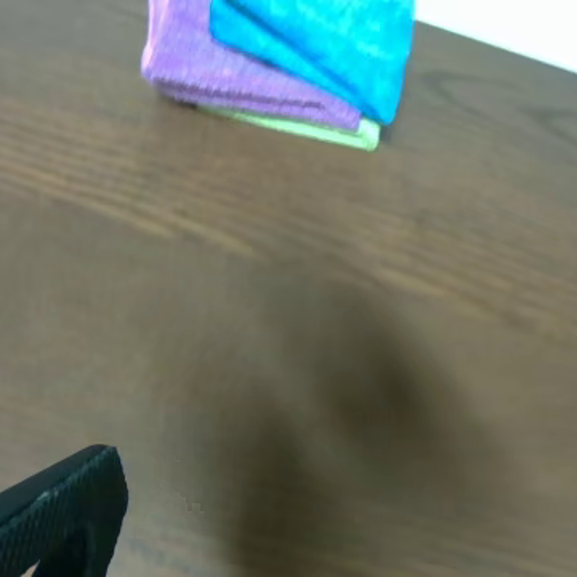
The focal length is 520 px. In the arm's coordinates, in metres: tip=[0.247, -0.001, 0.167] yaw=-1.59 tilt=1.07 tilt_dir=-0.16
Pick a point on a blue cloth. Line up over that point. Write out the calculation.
Blue cloth: pixel (334, 40)
Spot straight below the gripper: (258, 574)
Error right in the picture: about 0.009 m
Error up in the picture: about 0.327 m
Picture right, in the arm's axes = (cos(yaw), sin(yaw)) = (cos(-1.59), sin(-1.59)) = (-0.019, -1.000)
Picture up, in the arm's axes = (-sin(yaw), cos(yaw)) = (1.000, -0.019)
Move = error right * picture right + error up * picture up = 0.009 * (-0.019, -1.000) + 0.327 * (1.000, -0.019) = (0.327, -0.015) m
Target = tip + move = (0.247, -0.001) + (0.327, -0.015) = (0.574, -0.016) m
Length of the move = sqrt(0.327^2 + (-0.015)^2) = 0.327 m
Lined up before moving (within 0.02 m)? 0.327 >= 0.02, so no
